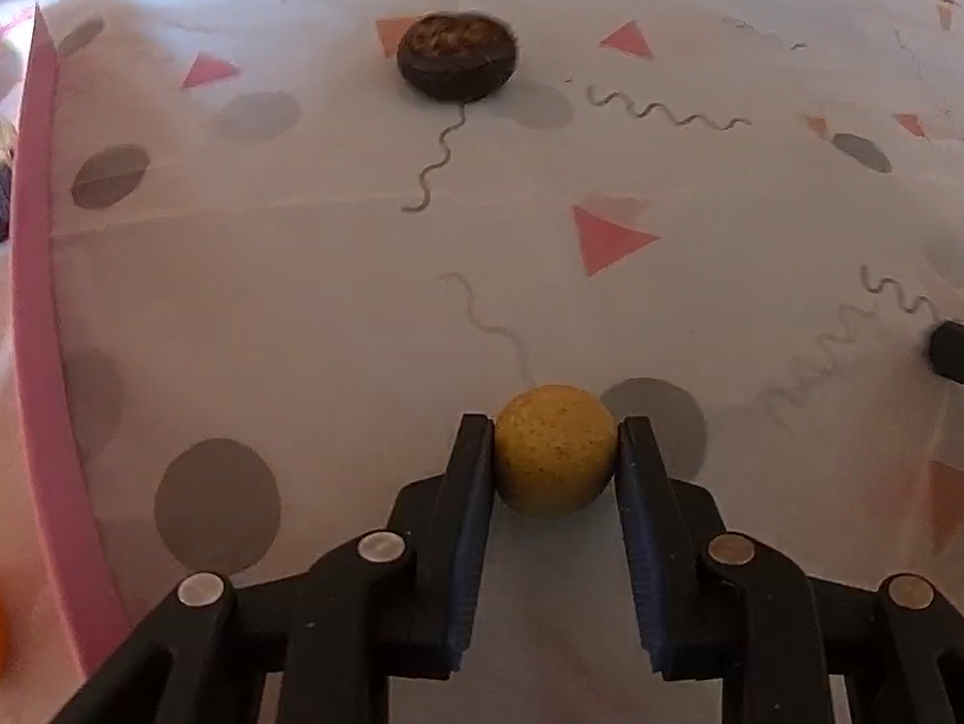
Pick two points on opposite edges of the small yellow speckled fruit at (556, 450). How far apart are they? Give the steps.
Real span ≈ 2.6 cm
Edges: (556, 384), (556, 516)
Apparent span = 516 - 384 = 132 px
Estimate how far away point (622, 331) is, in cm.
16.1
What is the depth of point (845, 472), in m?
0.14
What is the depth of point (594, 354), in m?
0.15
